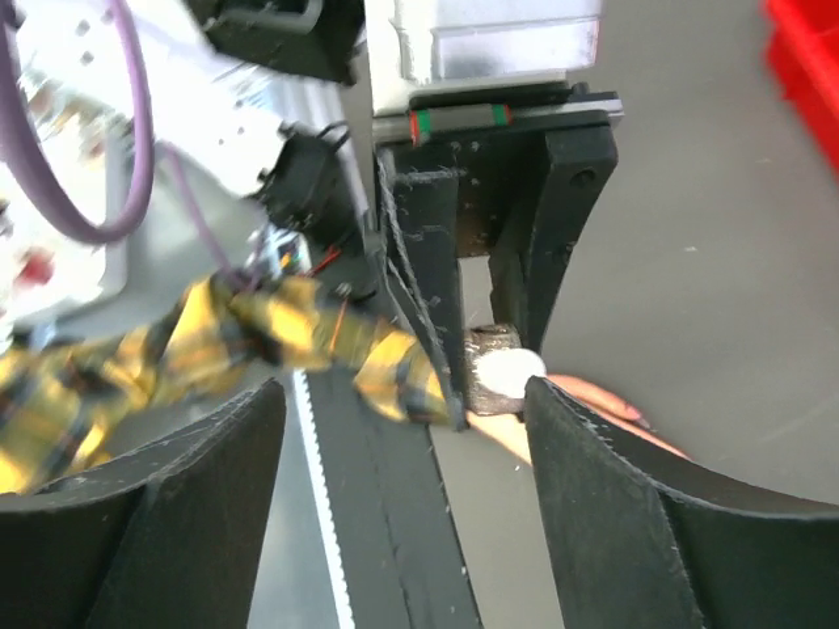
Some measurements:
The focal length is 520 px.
The gap from the gripper tips to the nails at (635, 412) is around 34.6 cm.
The TCP must translate sideways to align with the white cap at (506, 374), by 3.4 cm to the right.
The white cap at (506, 374) sits 18.1 cm from the camera.
